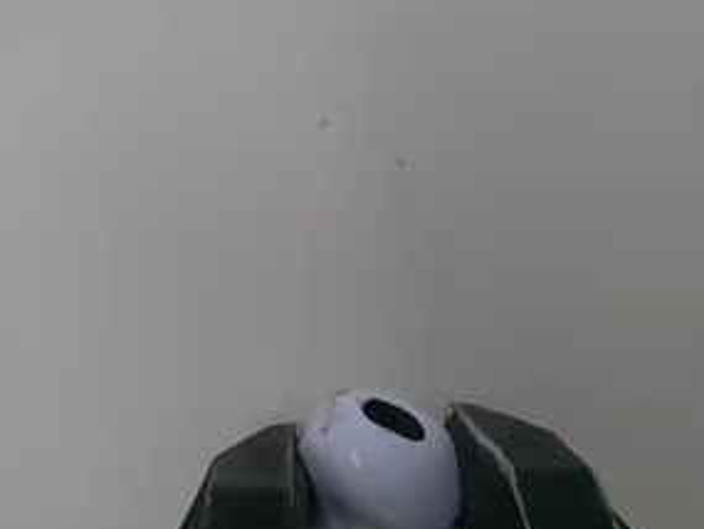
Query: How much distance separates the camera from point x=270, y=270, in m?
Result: 0.107
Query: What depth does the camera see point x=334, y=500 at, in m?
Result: 0.093
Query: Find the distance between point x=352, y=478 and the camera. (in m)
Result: 0.090
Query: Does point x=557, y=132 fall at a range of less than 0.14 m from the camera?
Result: yes
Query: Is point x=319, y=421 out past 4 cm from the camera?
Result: yes
